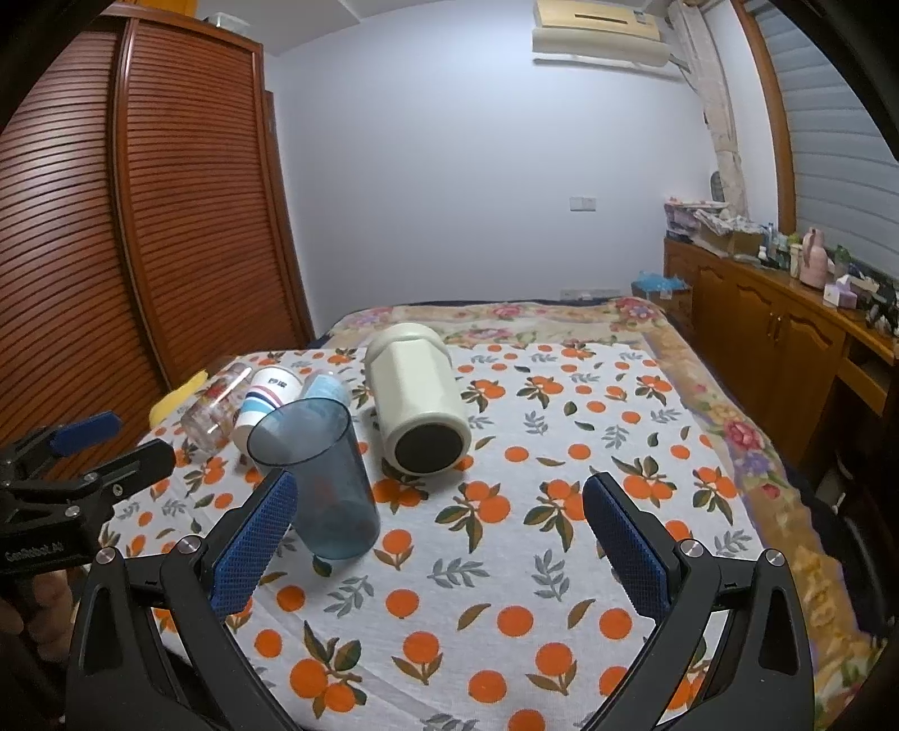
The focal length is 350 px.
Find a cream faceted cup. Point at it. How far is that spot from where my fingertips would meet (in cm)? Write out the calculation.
Where the fingertips would meet: pixel (443, 468), depth ~ 12.9 cm
Cream faceted cup: pixel (419, 400), depth ~ 25.9 cm
Ahead = object depth - fingertip depth = 25.9 - 12.9 = 13.0 cm
Right of the fingertips ~ -1.7 cm
Down from the fingertips ~ -1.6 cm
Total distance = sqrt(ahead**2 + right**2 + down**2) = sqrt(13.0**2 + (-1.7)**2 + (-1.6)**2) = 13.2 cm
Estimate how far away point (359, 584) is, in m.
0.19
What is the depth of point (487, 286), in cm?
224.2
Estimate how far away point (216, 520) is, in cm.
24.0
